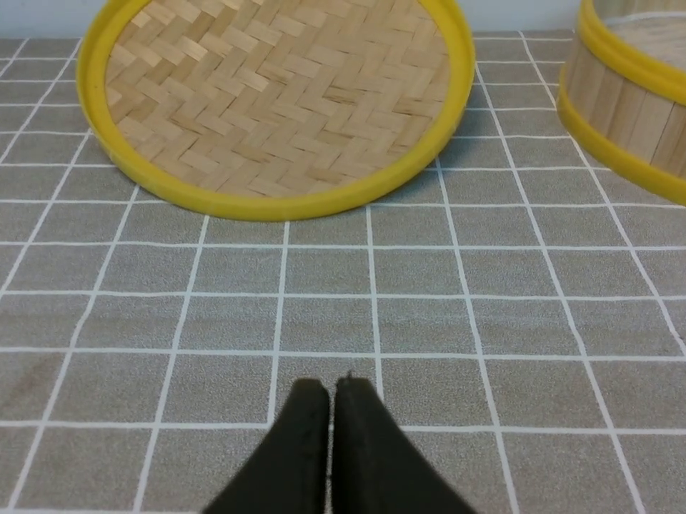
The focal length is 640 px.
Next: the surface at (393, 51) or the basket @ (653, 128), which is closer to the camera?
The basket @ (653, 128) is nearer the lens.
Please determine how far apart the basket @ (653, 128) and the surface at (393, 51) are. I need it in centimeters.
Roughly 17cm in a straight line.
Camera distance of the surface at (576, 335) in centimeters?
It's roughly 31cm from the lens.
